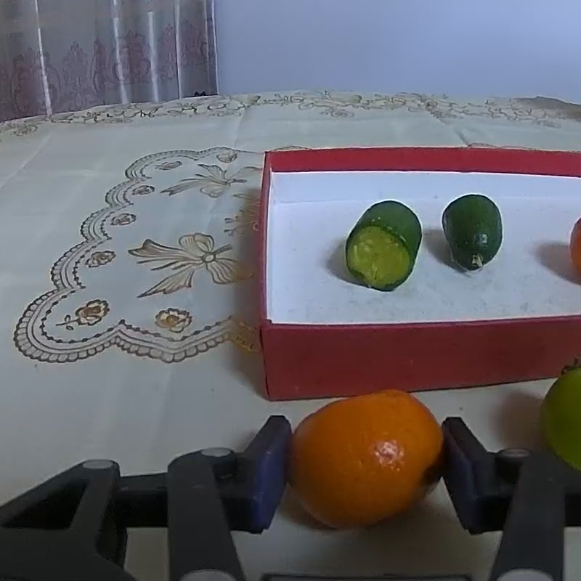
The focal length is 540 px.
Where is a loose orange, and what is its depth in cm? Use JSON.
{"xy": [365, 454], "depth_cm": 12.2}
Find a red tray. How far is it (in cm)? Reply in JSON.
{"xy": [536, 349], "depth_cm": 19.4}
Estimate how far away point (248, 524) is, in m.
0.10
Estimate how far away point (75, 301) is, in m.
0.24
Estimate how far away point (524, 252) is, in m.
0.30
